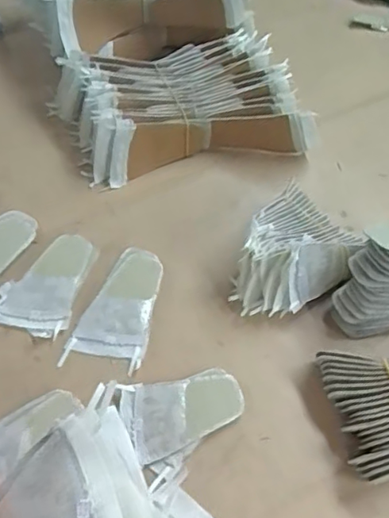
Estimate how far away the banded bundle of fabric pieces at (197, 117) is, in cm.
57.3
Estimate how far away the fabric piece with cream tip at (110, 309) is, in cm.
47.2
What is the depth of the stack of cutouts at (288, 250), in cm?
47.1
